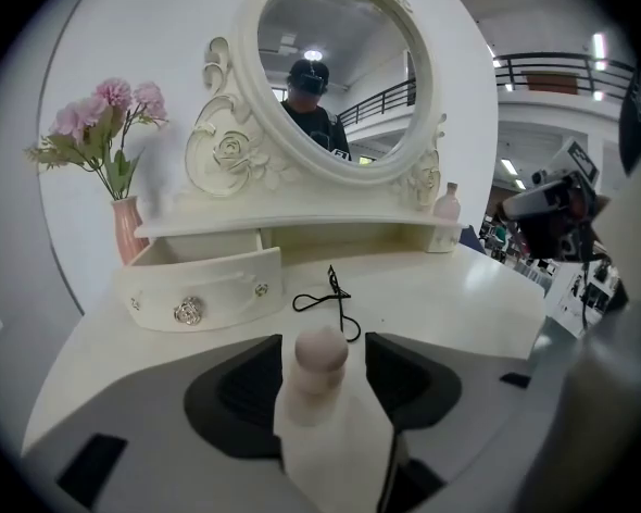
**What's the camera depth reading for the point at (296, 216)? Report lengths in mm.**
roughly 214 millimetres

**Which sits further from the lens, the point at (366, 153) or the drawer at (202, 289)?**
the point at (366, 153)

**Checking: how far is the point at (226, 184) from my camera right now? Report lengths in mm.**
roughly 256 millimetres

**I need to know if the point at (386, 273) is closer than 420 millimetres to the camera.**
yes

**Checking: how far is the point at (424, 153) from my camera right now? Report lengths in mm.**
roughly 374 millimetres

